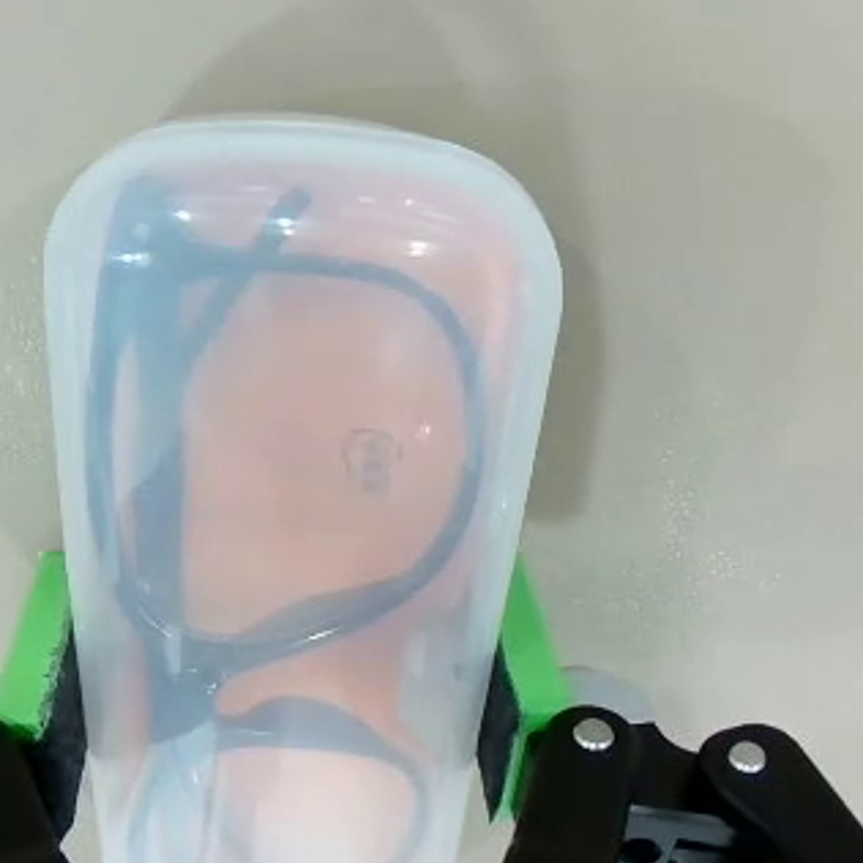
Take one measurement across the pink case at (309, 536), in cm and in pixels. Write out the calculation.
Physical span ~ 5.9 cm
Opposite edges: (66, 536), (517, 536)
Span in the image = 517 - 66 = 451 px
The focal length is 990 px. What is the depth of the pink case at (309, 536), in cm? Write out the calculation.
Depth = focal length * physical span / span in the image = 990 * 5.9 / 451 = 13.0 cm
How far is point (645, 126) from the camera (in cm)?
12.7
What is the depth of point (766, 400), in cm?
14.2
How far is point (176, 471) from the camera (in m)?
0.123
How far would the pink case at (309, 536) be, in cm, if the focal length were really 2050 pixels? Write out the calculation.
Depth = focal length * physical span / span in the image = 2050 * 5.9 / 451 = 26.8 cm
